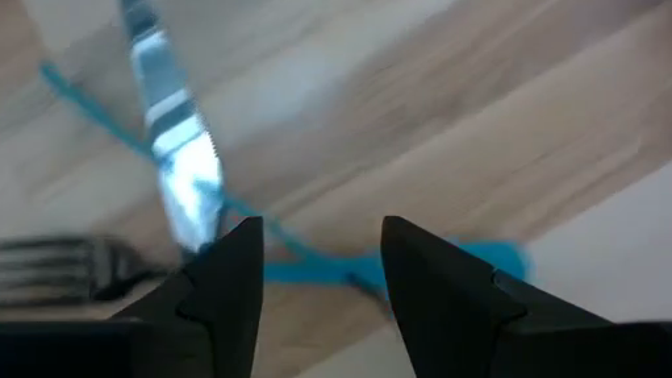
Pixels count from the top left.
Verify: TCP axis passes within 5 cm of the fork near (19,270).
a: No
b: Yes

a

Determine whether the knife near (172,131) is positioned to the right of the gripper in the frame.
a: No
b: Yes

a

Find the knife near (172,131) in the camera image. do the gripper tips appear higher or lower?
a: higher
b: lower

b

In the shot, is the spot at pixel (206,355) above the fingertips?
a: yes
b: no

b

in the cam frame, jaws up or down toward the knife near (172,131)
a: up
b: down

a

